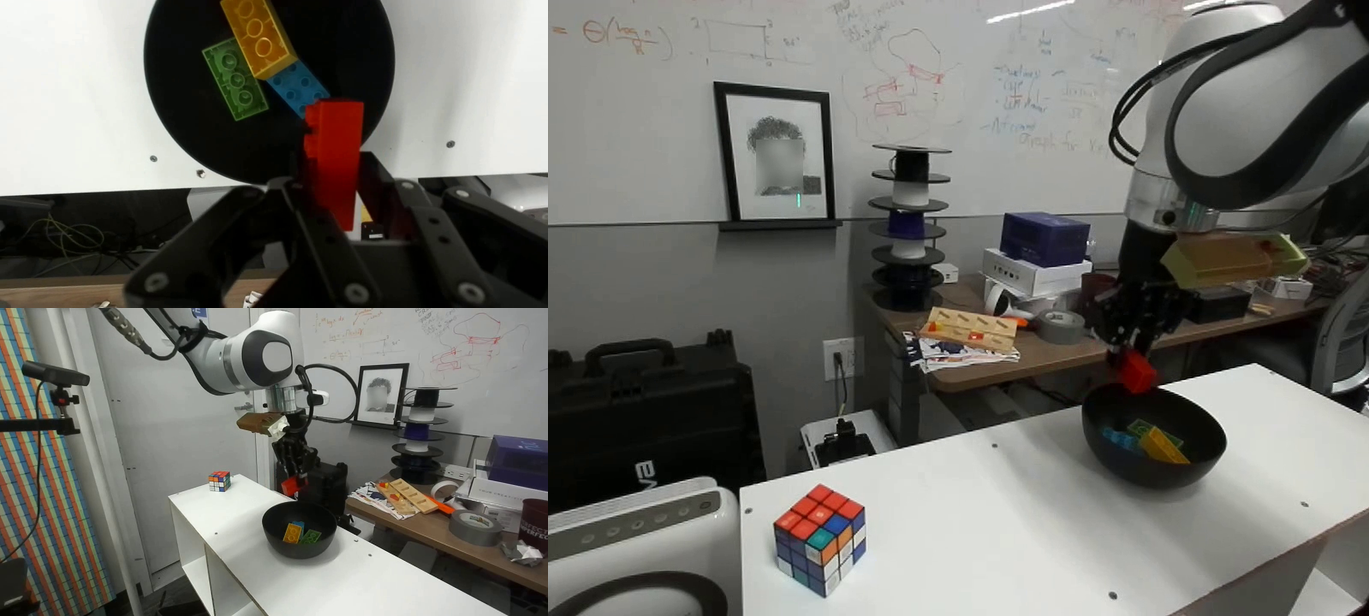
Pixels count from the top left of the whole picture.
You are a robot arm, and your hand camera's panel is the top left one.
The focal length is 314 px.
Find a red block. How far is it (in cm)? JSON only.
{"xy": [340, 137], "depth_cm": 14.7}
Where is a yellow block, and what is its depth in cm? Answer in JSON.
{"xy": [259, 38], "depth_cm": 21.7}
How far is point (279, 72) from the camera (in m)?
0.250
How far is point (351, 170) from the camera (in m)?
0.150
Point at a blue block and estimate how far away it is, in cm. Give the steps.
Position in the image: (295, 85)
Endpoints: (283, 101), (313, 74)
Apparent size = √((313 − 283)² + (101 − 74)²) = 40 px
Real size ≈ 3.1 cm
Depth = focal length × real size / apparent size = 314 × 3.1 / 40 = 24.3 cm
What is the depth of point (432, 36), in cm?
25.5
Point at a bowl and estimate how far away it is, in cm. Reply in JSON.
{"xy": [253, 149], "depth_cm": 28.1}
